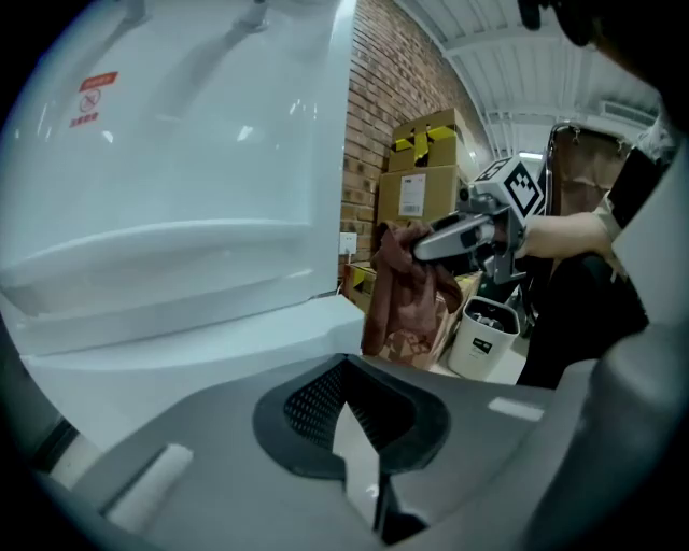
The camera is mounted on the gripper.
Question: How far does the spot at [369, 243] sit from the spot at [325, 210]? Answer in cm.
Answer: Going straight from the spot at [325, 210] to the spot at [369, 243] covers 62.7cm.

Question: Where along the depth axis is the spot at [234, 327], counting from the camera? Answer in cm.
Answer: From where the picture was taken, the spot at [234, 327] is about 8.5cm away.

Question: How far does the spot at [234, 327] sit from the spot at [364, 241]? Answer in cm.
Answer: The direct distance between the spot at [364, 241] and the spot at [234, 327] works out to 65.5cm.

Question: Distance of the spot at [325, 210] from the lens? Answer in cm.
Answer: From where the picture was taken, the spot at [325, 210] is about 11.2cm away.

